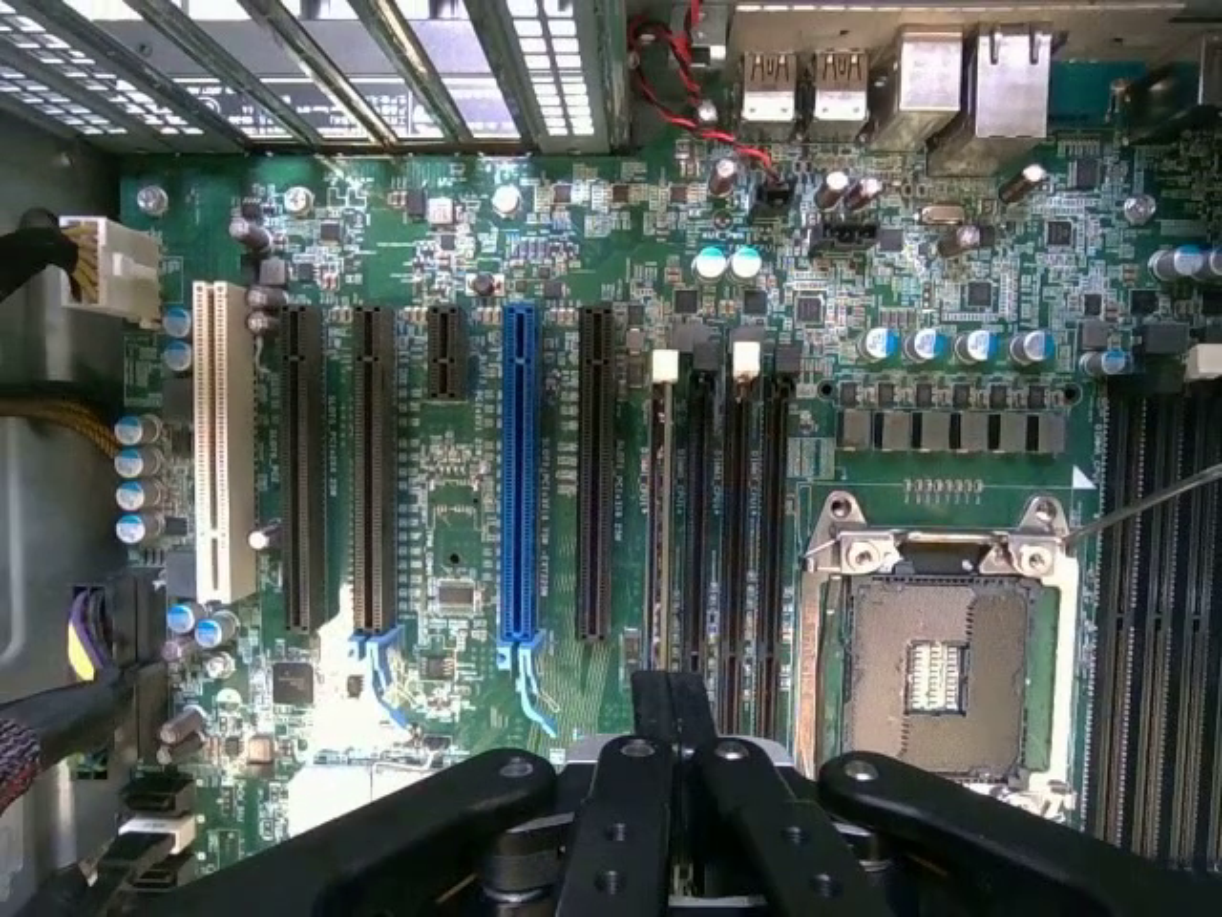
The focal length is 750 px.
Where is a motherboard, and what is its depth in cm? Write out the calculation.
Location: (569, 425)
Edges: (124, 516), (1104, 463)
Size in pixels = √((1104 − 124)² + (516 − 463)²) = 981 px
Actual size ≈ 27.1 cm
Distance from the camera = focal length × actual size ÷ size in pixels = 750 × 27.1 ÷ 981 = 20.7 cm
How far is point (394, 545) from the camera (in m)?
0.212
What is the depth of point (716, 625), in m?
0.209
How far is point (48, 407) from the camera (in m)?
0.194
